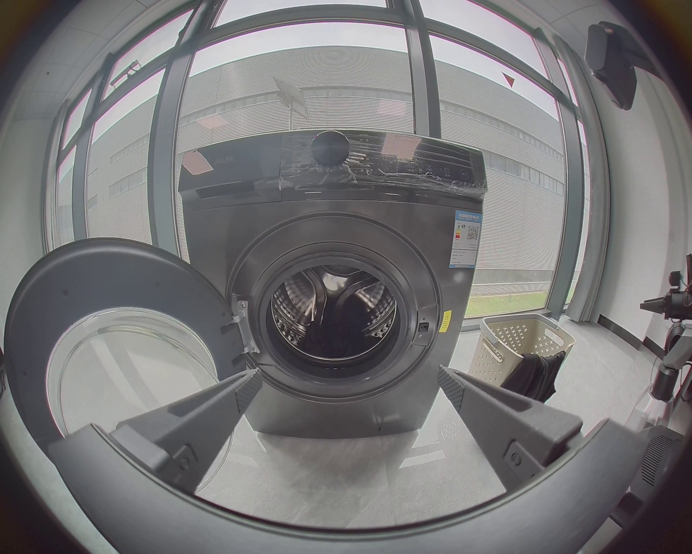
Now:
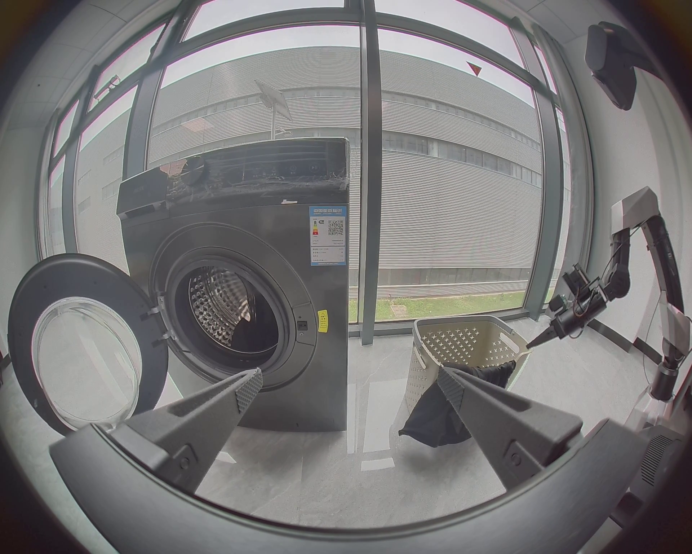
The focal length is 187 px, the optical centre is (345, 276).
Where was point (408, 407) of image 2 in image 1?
hidden
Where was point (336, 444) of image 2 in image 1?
[414, 444]
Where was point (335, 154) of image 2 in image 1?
[477, 165]
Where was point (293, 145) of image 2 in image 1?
[443, 147]
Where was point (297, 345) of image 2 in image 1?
[411, 347]
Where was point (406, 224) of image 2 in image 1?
hidden
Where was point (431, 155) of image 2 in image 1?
hidden
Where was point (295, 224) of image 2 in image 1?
[442, 226]
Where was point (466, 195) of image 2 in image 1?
[504, 201]
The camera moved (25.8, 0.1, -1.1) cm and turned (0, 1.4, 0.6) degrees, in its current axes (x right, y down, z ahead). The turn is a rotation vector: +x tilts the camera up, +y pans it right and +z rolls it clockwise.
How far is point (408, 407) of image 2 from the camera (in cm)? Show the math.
Match in image 1: hidden, so can't triangulate
Depth ≈ 62.5 cm
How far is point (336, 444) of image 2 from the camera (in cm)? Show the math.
Match in image 1: (414, 444)
Lens distortion: too large to triangulate
Depth ≈ 50.0 cm
